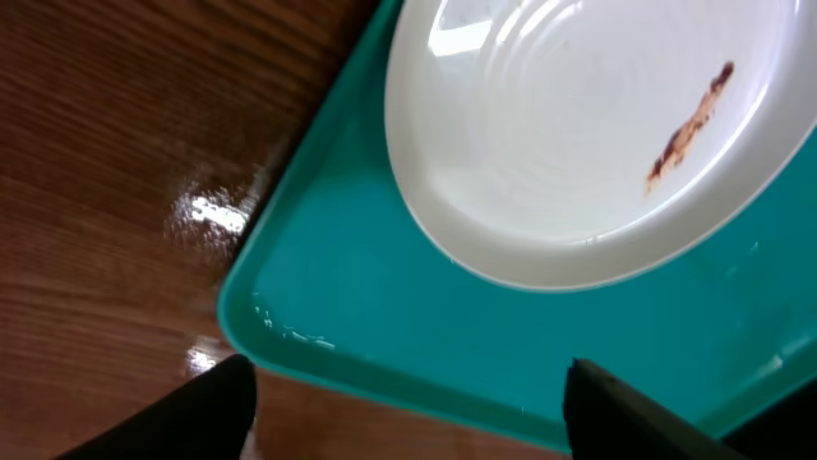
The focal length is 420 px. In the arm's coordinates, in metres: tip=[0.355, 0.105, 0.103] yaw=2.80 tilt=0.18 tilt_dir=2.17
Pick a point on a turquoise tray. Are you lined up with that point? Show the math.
Turquoise tray: at (352, 312)
Spot straight below the gripper: (373, 176)
Gap right in the picture ~ -0.015 m
Gap up in the picture ~ -0.083 m
Picture right, in the arm's axes = (cos(yaw), sin(yaw)) = (cos(2.80), sin(2.80)) = (-0.942, 0.335)
Picture up, in the arm's axes = (-sin(yaw), cos(yaw)) = (-0.335, -0.942)
Move = gap right * picture right + gap up * picture up = -0.015 * (-0.942, 0.335) + (-0.083) * (-0.335, -0.942) = (0.042, 0.073) m
Goal = tip + move = (0.355, 0.105) + (0.042, 0.073) = (0.397, 0.178) m
Length of the move = sqrt(0.042**2 + 0.073**2) = 0.084 m
Lined up (within 0.02 m)? 0.084 >= 0.02, so no
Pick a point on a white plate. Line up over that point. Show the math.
White plate: at (545, 90)
Spot straight below the gripper: (373, 176)
Gap right in the picture ~ 0.074 m
Gap up in the picture ~ 0.037 m
Picture right, in the arm's axes = (cos(yaw), sin(yaw)) = (cos(2.80), sin(2.80)) = (-0.942, 0.335)
Picture up, in the arm's axes = (-sin(yaw), cos(yaw)) = (-0.335, -0.942)
Move = gap right * picture right + gap up * picture up = 0.074 * (-0.942, 0.335) + 0.037 * (-0.335, -0.942) = (-0.082, -0.010) m
Goal = tip + move = (0.355, 0.105) + (-0.082, -0.010) = (0.273, 0.095) m
Length of the move = sqrt((-0.082)**2 + (-0.010)**2) = 0.083 m
Lined up to begin with (within 0.02 m)? 0.083 >= 0.02, so no
